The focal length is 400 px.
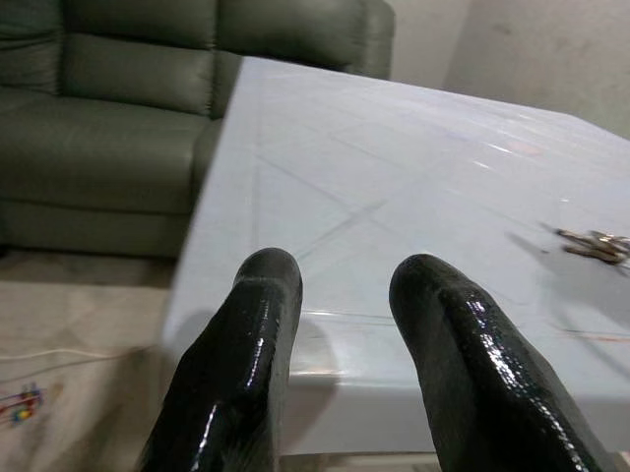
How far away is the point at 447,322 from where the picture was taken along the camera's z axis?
7.3 centimetres

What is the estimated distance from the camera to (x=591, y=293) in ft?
0.790

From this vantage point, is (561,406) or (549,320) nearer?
(561,406)

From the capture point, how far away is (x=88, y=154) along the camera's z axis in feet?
3.045

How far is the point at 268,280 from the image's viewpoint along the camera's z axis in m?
0.082

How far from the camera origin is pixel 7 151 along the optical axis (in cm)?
88.9

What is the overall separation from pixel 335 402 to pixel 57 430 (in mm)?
884

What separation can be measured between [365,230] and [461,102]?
0.620m

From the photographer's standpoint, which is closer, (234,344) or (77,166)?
(234,344)

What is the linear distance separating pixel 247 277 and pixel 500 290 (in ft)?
0.599

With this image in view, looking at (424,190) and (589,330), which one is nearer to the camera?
(589,330)

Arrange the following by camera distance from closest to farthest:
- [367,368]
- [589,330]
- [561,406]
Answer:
[561,406]
[367,368]
[589,330]

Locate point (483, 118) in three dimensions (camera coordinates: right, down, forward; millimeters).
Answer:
(285, -203, 686)

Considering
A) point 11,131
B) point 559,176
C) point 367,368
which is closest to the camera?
point 367,368

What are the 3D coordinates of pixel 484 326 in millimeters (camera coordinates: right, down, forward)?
(28, 16, 68)

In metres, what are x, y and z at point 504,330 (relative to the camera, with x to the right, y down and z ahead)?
(0.032, 0.016, 0.068)

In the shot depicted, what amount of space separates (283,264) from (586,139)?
78.8cm

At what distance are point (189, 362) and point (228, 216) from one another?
0.568 ft

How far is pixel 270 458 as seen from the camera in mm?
64

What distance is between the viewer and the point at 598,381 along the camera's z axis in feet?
0.596

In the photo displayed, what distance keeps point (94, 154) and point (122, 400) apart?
0.562m

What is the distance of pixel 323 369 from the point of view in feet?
0.500

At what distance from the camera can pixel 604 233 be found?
0.324 meters
